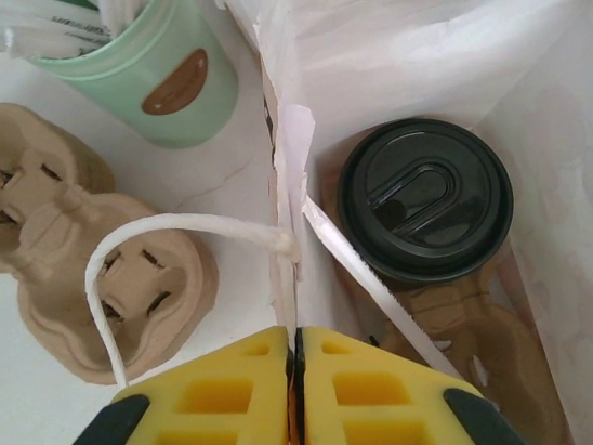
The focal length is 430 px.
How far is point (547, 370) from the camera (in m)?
0.227
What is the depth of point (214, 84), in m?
0.325
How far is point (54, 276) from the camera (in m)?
0.279
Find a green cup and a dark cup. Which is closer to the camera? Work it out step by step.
Green cup: at (165, 78), depth ≈ 27.2 cm
Dark cup: at (424, 190), depth ≈ 21.7 cm
Compare the depths: 21.7 < 27.2
Closer: dark cup
